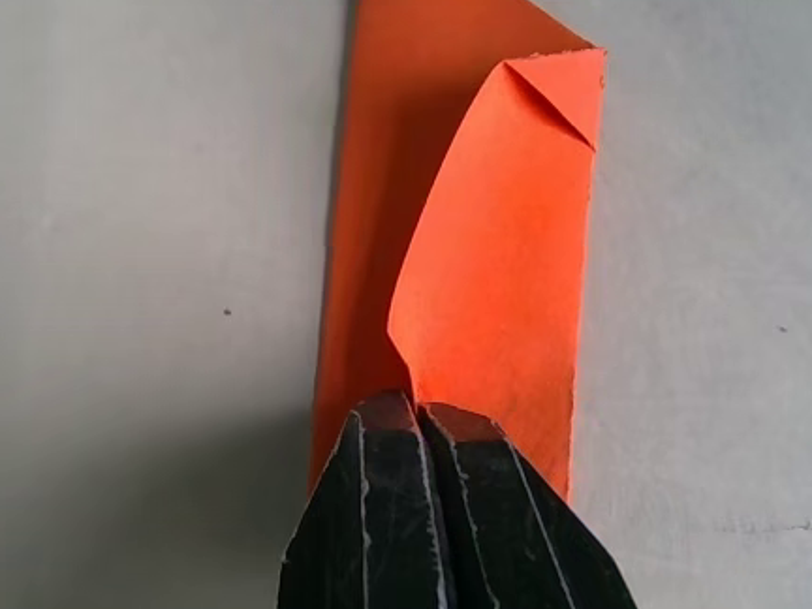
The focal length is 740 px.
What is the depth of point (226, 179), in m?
0.115
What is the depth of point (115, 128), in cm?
11.1
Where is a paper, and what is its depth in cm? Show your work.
Position in the image: (472, 109)
Edges: (339, 183), (585, 205)
Span in the image = √((585 - 339)² + (205 - 183)²) = 247 px
Real span ≈ 4.1 cm
Distance from the camera = focal length · real span / span in the image = 740 · 4.1 / 247 = 12.3 cm
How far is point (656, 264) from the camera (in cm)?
12.6
